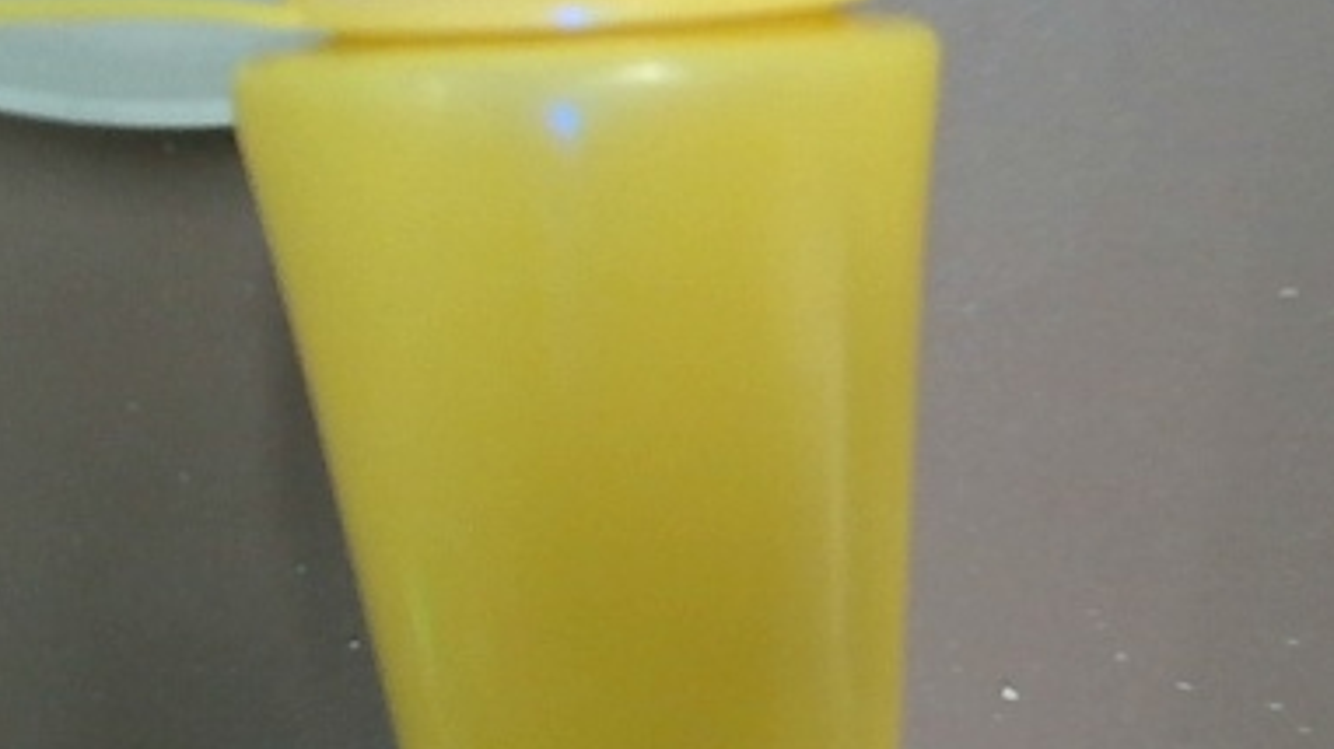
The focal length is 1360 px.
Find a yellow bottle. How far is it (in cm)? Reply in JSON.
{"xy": [593, 162], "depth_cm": 6.7}
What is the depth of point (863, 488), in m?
0.083
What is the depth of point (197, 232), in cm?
20.4
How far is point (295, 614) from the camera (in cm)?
22.3
